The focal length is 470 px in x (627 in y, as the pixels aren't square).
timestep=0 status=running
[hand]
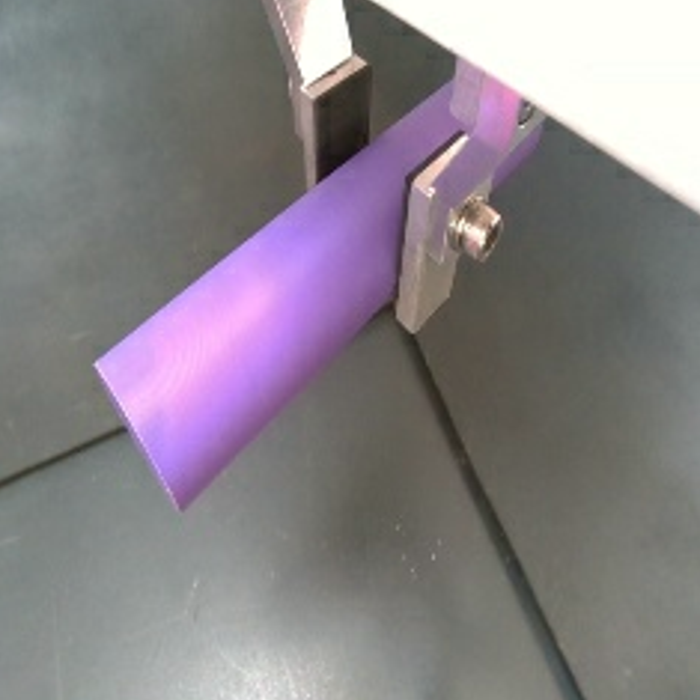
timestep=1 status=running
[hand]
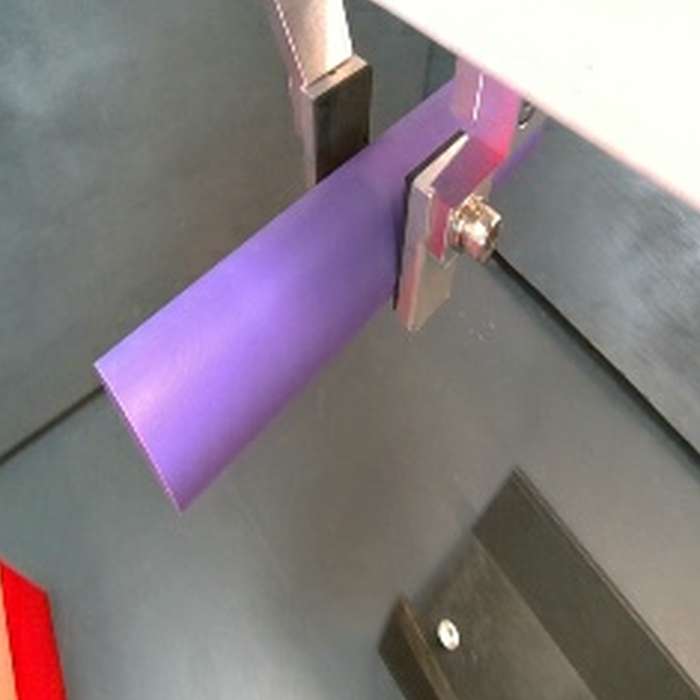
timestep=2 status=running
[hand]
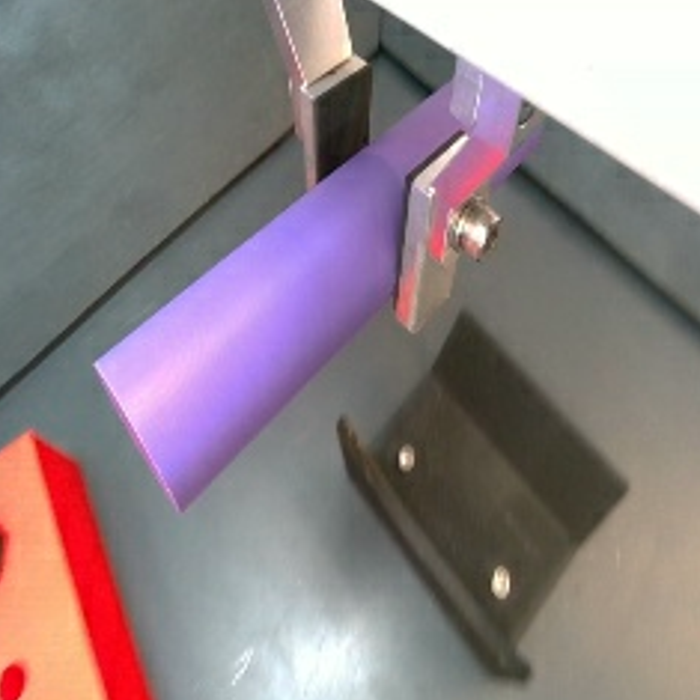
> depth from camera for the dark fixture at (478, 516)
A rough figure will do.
Around 282 millimeters.
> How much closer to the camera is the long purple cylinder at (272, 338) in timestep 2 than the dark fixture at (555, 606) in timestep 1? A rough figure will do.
140 millimeters.
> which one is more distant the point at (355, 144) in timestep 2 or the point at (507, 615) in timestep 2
The point at (507, 615) in timestep 2.
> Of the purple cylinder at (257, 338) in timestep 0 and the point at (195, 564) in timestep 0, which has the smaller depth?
The purple cylinder at (257, 338) in timestep 0.
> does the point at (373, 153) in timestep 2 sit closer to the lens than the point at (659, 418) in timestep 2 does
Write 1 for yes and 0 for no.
1
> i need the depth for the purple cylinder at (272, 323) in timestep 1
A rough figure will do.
Around 117 millimeters.
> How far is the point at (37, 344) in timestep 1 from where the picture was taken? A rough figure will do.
Around 293 millimeters.
